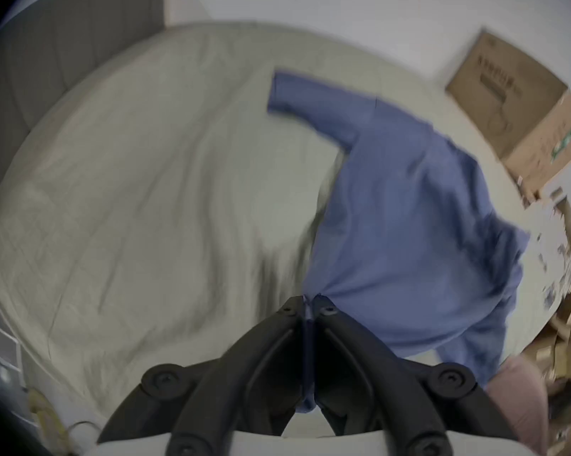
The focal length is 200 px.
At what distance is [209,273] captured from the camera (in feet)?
0.496

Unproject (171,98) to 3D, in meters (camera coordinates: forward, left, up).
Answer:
(0.229, 0.174, 0.185)

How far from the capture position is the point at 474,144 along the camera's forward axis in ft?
1.316

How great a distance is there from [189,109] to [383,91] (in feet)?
1.346

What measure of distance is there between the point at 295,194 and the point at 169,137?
0.165 m

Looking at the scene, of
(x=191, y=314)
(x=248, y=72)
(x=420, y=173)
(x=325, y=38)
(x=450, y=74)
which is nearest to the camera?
(x=191, y=314)

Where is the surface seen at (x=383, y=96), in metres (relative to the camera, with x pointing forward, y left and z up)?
(0.343, -0.208, 0.290)

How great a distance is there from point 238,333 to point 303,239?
0.094m

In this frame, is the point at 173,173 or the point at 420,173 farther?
the point at 420,173

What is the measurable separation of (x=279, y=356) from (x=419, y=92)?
2.500 ft

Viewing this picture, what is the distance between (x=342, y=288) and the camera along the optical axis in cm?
16.6

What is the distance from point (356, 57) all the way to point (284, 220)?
0.652 meters

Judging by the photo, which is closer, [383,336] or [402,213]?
[383,336]

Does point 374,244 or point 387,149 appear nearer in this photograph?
point 374,244

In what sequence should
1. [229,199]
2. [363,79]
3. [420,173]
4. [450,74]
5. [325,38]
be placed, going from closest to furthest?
[229,199], [420,173], [363,79], [325,38], [450,74]

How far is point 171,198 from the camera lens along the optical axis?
16.9cm

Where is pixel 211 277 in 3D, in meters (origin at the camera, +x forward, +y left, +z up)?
(0.150, 0.058, -0.039)

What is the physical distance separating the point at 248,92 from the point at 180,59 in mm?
239

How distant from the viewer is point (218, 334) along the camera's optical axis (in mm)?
133

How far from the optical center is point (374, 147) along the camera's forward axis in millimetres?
245

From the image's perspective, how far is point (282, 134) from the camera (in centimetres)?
22.4

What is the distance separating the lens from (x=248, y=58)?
31.8cm

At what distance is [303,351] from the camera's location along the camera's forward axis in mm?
88
